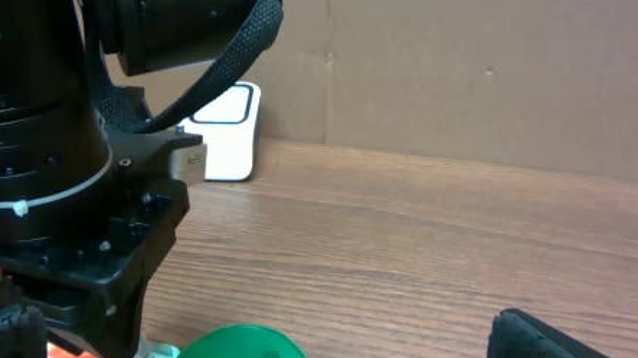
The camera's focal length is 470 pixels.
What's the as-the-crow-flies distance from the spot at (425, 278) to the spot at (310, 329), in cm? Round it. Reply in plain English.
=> ~11 cm
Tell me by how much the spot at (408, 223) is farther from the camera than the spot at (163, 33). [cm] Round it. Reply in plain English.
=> Just about 33 cm.
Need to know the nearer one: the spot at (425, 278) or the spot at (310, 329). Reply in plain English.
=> The spot at (310, 329) is nearer.
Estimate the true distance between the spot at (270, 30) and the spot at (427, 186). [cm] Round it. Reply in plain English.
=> Close to 42 cm.
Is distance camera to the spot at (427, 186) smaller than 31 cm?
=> No.
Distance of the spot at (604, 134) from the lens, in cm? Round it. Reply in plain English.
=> 56 cm, roughly.
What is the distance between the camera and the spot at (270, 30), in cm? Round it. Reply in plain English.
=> 16 cm.
